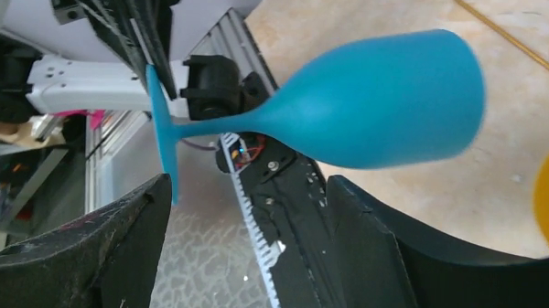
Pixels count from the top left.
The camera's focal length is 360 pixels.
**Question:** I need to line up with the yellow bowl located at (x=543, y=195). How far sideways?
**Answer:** Right 14.3 cm.

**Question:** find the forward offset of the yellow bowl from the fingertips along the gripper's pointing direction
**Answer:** About 0.6 cm.

